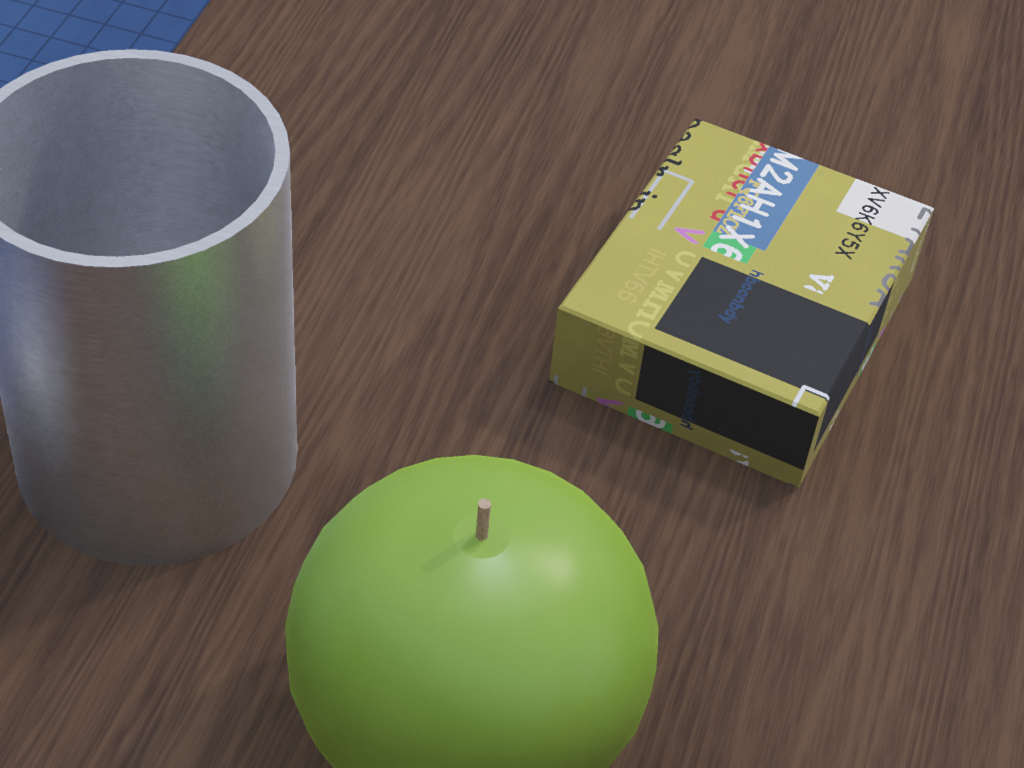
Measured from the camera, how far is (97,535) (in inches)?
17.46

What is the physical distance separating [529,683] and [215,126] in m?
0.153

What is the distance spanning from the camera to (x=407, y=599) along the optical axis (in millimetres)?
365

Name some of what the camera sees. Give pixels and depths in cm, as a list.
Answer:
- box [740,299]: 48.3 cm

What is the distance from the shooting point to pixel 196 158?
0.441 meters

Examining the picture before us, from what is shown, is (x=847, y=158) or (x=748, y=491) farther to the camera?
(x=847, y=158)

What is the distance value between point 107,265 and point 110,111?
67 mm

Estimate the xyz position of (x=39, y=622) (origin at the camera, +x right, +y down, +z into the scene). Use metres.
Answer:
(-0.110, 0.055, 0.438)

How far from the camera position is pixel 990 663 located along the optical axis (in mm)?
448

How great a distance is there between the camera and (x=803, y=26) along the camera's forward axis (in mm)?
612

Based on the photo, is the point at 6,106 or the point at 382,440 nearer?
the point at 6,106

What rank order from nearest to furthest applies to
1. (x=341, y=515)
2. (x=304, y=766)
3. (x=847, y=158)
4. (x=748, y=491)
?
(x=341, y=515) < (x=304, y=766) < (x=748, y=491) < (x=847, y=158)

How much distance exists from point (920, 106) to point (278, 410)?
0.252 m

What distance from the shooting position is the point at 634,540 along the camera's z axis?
1.527 feet

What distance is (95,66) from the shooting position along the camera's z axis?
42.0cm

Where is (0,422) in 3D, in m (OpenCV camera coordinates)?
(-0.130, 0.010, 0.477)

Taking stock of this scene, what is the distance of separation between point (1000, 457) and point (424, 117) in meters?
0.199

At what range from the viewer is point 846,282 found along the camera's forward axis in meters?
0.490
